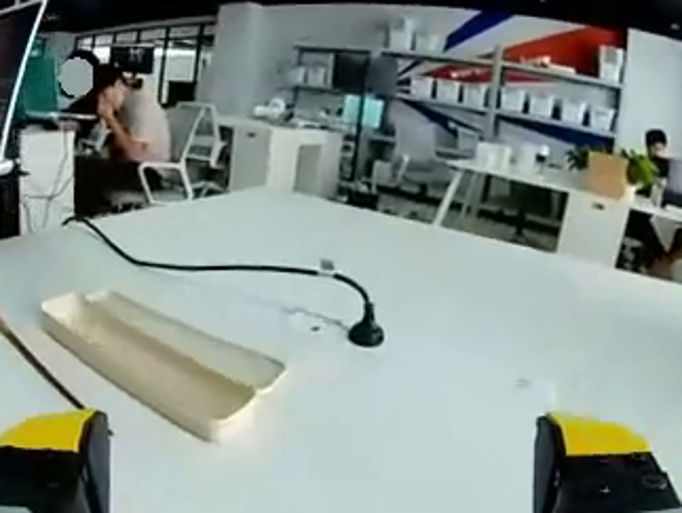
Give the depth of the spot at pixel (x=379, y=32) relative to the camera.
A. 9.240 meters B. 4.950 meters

B

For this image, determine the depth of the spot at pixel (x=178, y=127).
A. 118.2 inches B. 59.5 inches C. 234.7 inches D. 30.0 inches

A

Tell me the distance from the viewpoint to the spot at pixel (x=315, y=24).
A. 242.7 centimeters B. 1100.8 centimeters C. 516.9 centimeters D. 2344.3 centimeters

C

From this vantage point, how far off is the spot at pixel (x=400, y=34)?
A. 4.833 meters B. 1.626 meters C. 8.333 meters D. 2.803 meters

A

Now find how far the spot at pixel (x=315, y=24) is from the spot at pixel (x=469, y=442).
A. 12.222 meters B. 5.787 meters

B

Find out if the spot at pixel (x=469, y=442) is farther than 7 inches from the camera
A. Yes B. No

A

